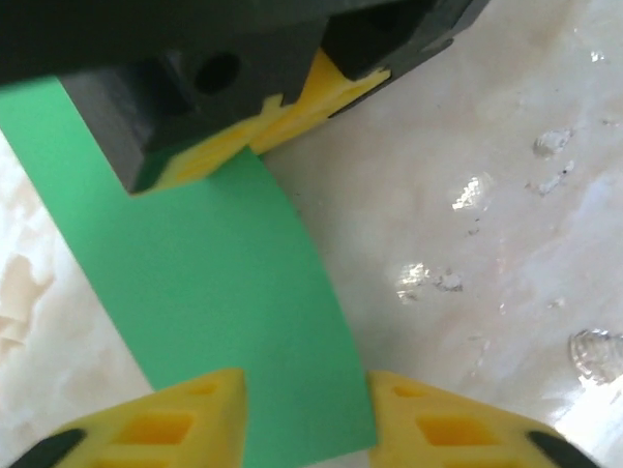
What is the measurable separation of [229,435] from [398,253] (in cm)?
7.3

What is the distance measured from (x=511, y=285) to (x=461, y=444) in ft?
0.185

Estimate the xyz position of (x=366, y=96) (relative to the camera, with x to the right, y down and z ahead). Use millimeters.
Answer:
(16, -40, 121)

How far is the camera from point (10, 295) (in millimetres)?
177

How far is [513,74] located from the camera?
0.115 m

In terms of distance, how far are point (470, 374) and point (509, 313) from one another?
0.021 metres

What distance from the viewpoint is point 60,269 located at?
0.168 m

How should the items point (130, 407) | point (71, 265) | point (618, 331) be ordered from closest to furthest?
point (130, 407), point (618, 331), point (71, 265)

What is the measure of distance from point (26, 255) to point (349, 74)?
165mm

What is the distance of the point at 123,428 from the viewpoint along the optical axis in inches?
2.53

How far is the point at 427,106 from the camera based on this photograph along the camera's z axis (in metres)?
0.122

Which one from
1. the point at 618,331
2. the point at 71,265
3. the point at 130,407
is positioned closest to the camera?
the point at 130,407

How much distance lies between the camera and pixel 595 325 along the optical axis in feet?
0.354

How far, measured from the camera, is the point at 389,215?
0.411ft

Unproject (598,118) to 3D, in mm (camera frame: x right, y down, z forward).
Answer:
(76, -31, 109)

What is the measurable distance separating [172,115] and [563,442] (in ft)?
0.250

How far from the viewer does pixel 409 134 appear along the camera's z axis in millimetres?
124

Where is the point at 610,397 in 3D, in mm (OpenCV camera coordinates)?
(78, 43, 106)

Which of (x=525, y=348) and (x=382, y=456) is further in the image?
(x=525, y=348)

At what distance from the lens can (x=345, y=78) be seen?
0.292 feet

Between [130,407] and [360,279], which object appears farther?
[360,279]

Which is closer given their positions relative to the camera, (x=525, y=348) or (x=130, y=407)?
(x=130, y=407)
